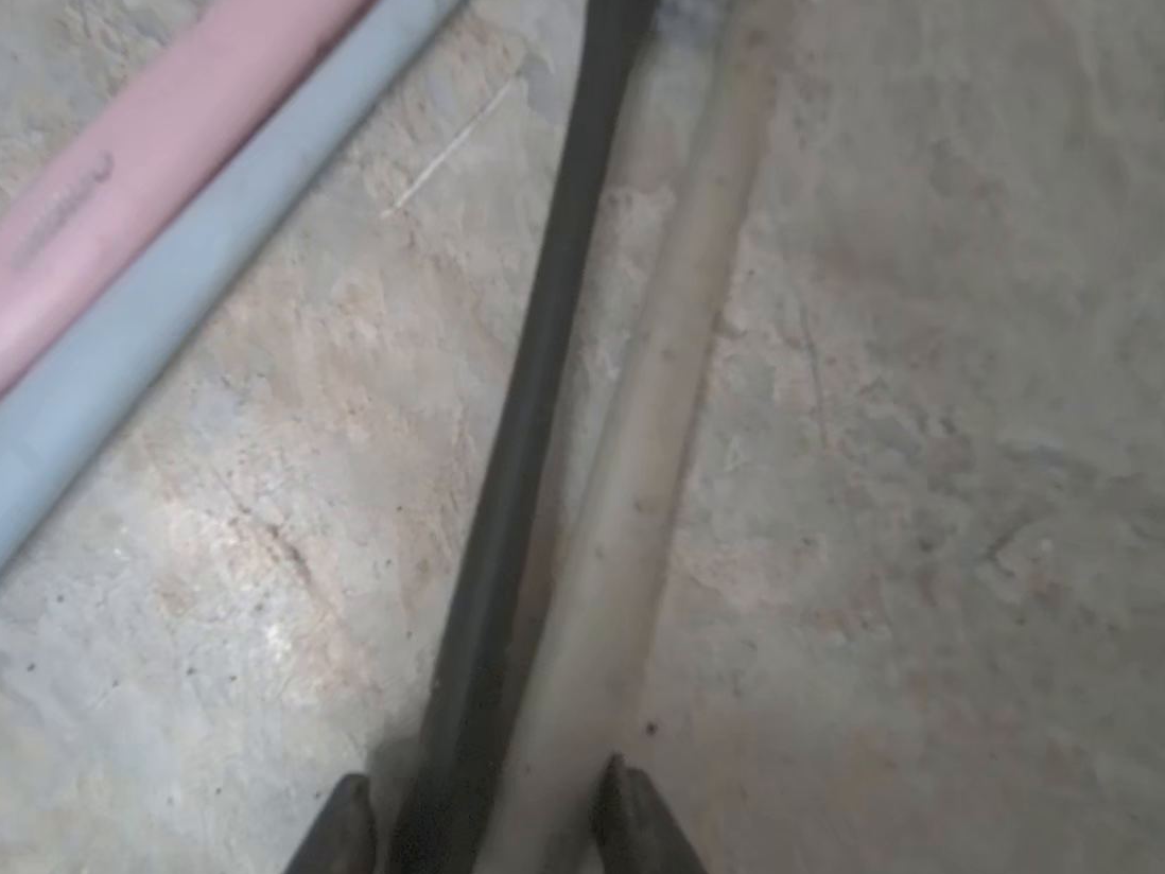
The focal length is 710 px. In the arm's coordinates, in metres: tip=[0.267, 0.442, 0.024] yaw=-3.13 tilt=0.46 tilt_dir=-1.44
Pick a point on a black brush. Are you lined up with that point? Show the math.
Black brush: at (550, 342)
Going straight down, the gripper lands at: (492, 807)
Error right in the picture: about 0.008 m
Error up in the picture: about 0.058 m
Picture right, in the arm's axes = (cos(yaw), sin(yaw)) = (cos(-3.13), sin(-3.13)) = (-1.000, -0.012)
Picture up, in the arm's axes = (-sin(yaw), cos(yaw)) = (0.012, -1.000)
Move = error right * picture right + error up * picture up = 0.008 * (-1.000, -0.012) + 0.058 * (0.012, -1.000) = (-0.007, -0.058) m
New position = tip + move = (0.267, 0.442) + (-0.007, -0.058) = (0.260, 0.384) m
Distance to move = sqrt((-0.007)^2 + (-0.058)^2) = 0.058 m
Lined up (within 0.02 m)? 0.058 >= 0.02, so no
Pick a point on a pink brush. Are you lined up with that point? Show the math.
Pink brush: at (208, 100)
Going straight down, the gripper lands at: (492, 807)
Error right in the picture: about -0.037 m
Error up in the picture: about 0.087 m
Picture right, in the arm's axes = (cos(yaw), sin(yaw)) = (cos(-3.13), sin(-3.13)) = (-1.000, -0.012)
Picture up, in the arm's axes = (-sin(yaw), cos(yaw)) = (0.012, -1.000)
Move = error right * picture right + error up * picture up = -0.037 * (-1.000, -0.012) + 0.087 * (0.012, -1.000) = (0.038, -0.087) m
New position = tip + move = (0.267, 0.442) + (0.038, -0.087) = (0.305, 0.355) m
Distance to move = sqrt(0.038^2 + (-0.087)^2) = 0.095 m
Lined up (within 0.02 m)? 0.095 >= 0.02, so no
